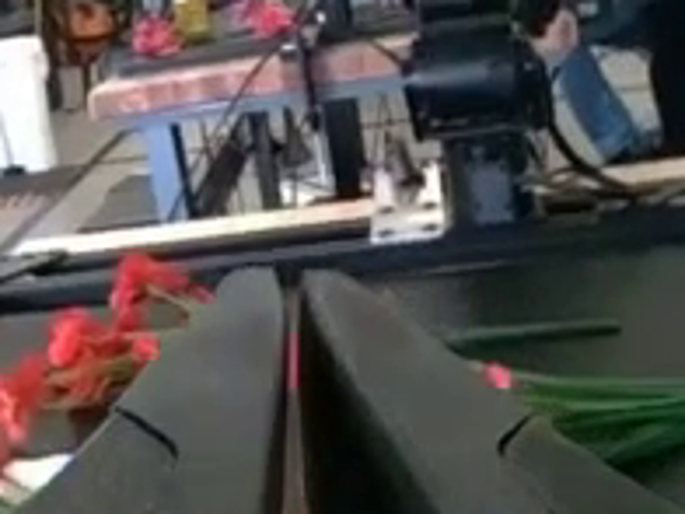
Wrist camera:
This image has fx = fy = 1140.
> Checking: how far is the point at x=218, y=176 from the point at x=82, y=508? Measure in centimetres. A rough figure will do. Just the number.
193
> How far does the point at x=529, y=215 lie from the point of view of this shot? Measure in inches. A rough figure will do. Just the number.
31
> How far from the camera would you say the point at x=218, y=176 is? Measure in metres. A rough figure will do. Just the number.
1.98
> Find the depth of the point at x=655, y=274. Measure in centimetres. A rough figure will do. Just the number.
71
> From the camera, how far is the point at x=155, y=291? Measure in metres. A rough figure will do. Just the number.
0.75
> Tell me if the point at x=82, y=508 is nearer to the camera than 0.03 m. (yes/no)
no
